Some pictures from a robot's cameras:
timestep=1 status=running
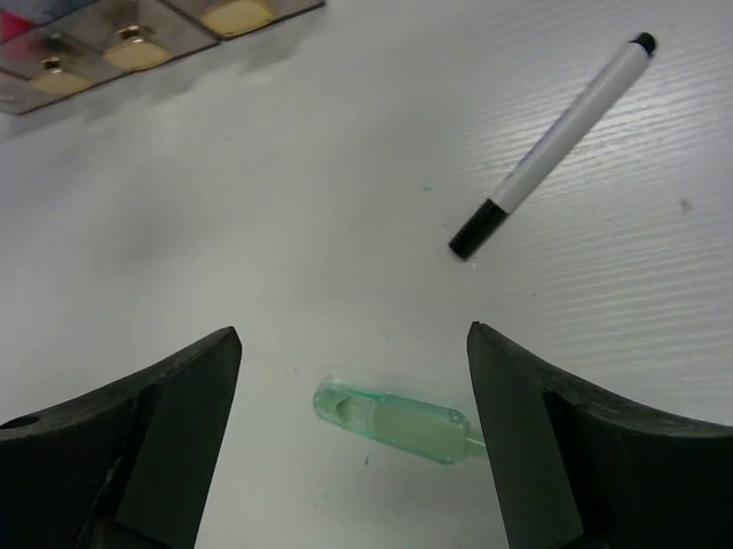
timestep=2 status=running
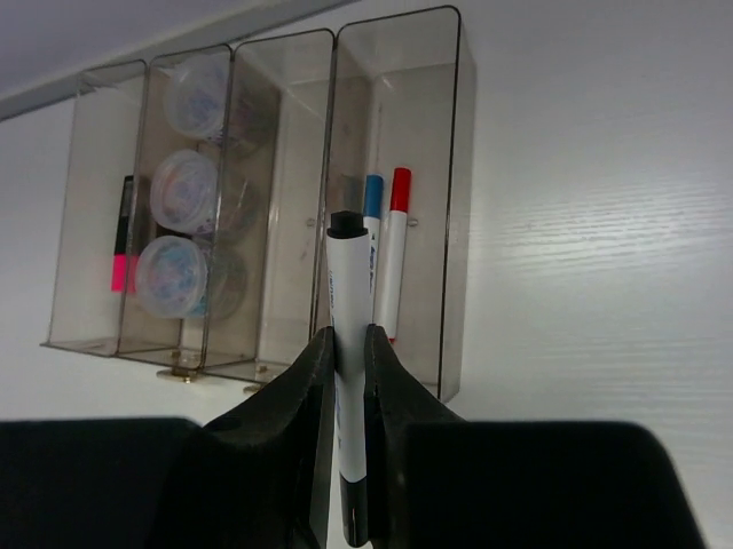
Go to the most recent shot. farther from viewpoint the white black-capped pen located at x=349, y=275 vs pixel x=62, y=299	pixel x=62, y=299
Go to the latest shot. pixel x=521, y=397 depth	0.277 meters
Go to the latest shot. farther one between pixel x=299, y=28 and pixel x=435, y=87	pixel x=299, y=28
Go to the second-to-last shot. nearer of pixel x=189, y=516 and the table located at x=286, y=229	pixel x=189, y=516
